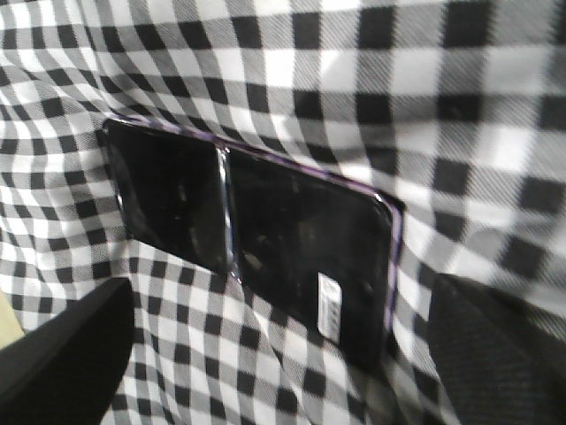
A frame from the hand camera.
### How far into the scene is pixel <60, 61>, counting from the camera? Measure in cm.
About 20.2 centimeters.

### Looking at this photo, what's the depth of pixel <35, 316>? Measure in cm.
About 27.0 centimeters.

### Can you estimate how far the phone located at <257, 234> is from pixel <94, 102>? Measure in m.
About 0.106 meters.

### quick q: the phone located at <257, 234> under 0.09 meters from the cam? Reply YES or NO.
NO.

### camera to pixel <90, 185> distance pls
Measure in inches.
About 9.6 inches.

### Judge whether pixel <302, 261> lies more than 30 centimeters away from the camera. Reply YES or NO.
NO.

